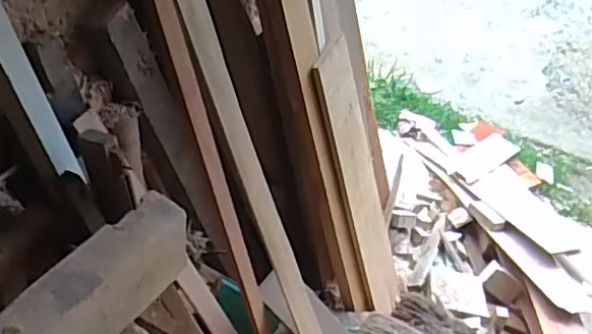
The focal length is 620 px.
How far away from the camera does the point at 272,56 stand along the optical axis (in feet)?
3.68

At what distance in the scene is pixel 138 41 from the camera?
3.306 feet

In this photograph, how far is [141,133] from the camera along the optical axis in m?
1.07

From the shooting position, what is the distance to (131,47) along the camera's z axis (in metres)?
0.99

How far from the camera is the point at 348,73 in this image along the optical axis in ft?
4.06

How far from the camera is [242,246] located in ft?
3.34

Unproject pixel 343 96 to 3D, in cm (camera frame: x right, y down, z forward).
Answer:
(9.3, -13.8, 120.6)

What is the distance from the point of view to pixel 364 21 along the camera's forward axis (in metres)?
2.86

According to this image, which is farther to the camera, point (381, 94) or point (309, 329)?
point (381, 94)

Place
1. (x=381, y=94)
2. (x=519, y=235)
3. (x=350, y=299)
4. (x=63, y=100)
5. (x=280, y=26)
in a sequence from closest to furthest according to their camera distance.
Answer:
(x=63, y=100)
(x=280, y=26)
(x=350, y=299)
(x=519, y=235)
(x=381, y=94)

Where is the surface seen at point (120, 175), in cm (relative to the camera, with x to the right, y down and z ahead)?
(-23.8, 1.2, 83.5)

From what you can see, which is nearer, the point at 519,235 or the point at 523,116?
the point at 519,235

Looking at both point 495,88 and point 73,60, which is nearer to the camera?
point 73,60

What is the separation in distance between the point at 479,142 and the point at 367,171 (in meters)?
0.92

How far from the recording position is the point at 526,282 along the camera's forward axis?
1.54 m

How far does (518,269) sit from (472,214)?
9.04 inches

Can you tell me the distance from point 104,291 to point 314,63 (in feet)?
1.90

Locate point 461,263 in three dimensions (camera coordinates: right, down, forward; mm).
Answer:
(448, 261, 1671)

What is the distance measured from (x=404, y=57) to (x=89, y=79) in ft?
6.25

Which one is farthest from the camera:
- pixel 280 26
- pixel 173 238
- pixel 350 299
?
pixel 350 299

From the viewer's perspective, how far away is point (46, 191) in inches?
33.64

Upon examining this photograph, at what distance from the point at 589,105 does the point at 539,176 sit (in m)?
0.67

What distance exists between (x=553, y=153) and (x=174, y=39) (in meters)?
1.84
